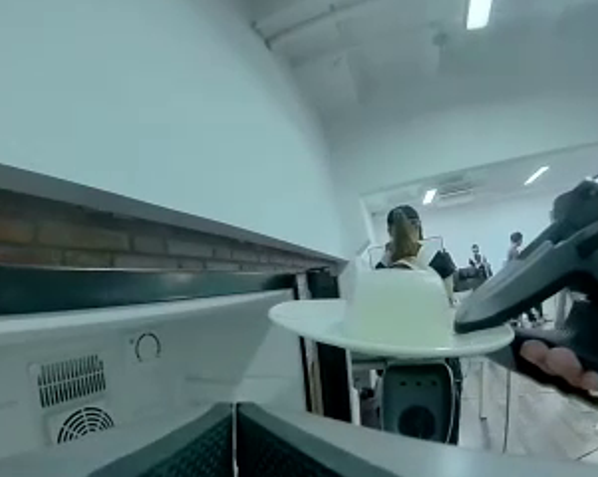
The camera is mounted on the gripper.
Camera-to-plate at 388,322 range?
18.1 cm
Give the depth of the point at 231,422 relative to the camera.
8.9 cm
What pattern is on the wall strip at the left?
Brown brickwork
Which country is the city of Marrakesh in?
Marrakesh is in Morocco.
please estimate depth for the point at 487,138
279.9 cm
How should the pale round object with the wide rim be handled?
Grip it firmly by the rim and keep it steady so it doesn't slip or get knocked.
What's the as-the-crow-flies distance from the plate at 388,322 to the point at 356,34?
266.8 cm
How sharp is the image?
The image is rather soft and blurry, especially in the background.
